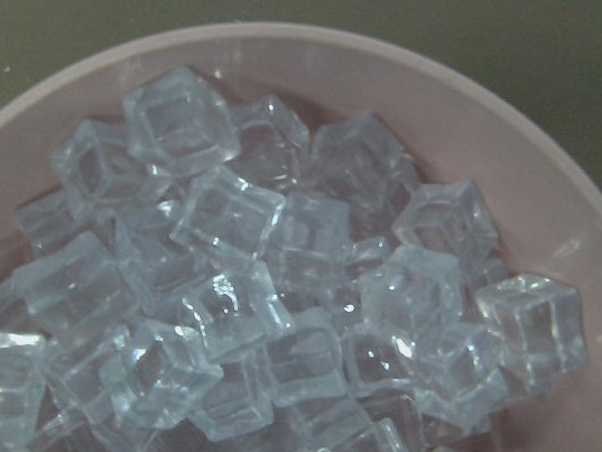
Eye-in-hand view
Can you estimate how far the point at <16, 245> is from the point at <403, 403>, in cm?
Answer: ~13.2 centimeters
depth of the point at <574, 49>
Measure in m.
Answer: ~0.212 meters
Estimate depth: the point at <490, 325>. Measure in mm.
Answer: ~151 millimeters
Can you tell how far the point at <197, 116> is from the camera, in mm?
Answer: ~142 millimeters
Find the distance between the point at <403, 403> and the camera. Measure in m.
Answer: ~0.175 meters
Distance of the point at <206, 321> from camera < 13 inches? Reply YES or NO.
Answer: YES
